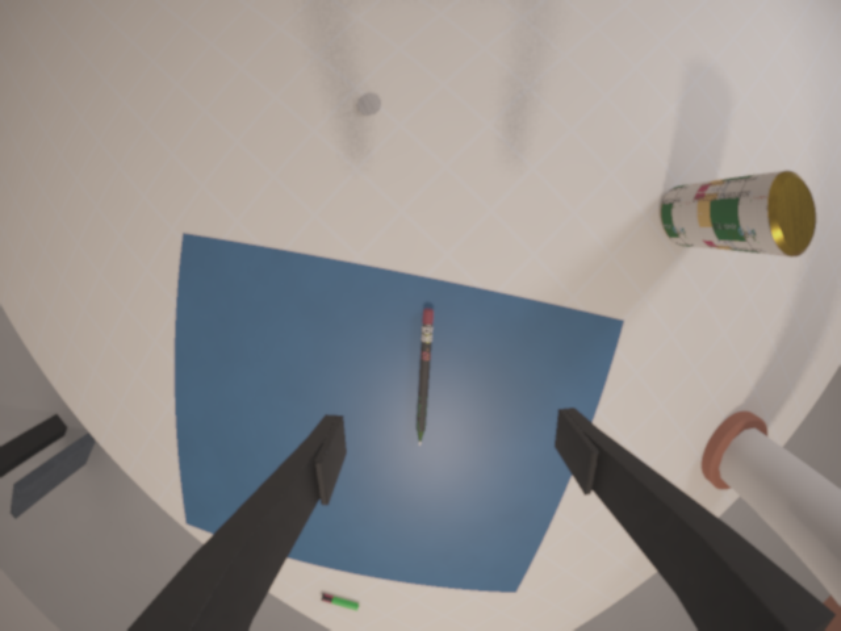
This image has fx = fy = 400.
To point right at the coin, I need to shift 5.3 cm left and 18.2 cm up.
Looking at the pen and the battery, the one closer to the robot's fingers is the pen.
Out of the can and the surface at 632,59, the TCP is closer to the can.
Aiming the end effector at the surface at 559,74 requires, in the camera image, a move up.
